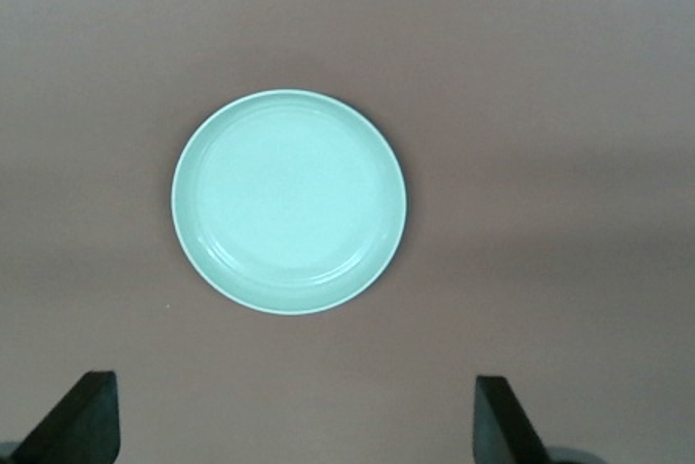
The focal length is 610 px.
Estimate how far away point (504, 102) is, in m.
0.515
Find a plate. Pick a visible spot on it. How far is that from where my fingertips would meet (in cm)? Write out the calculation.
Where the fingertips would meet: pixel (302, 389), depth ≈ 16.4 cm
Plate: pixel (287, 185), depth ≈ 53.0 cm
Forward = object depth - fingertip depth = 53.0 - 16.4 = 36.6 cm
Right of the fingertips ≈ -3.7 cm
Down from the fingertips ≈ -4.5 cm
Straight-line distance = √(forward² + right² + down²) = √(36.6² + (-3.7)² + (-4.5)²) = 37.1 cm
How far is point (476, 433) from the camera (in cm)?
14.5
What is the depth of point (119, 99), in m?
0.520
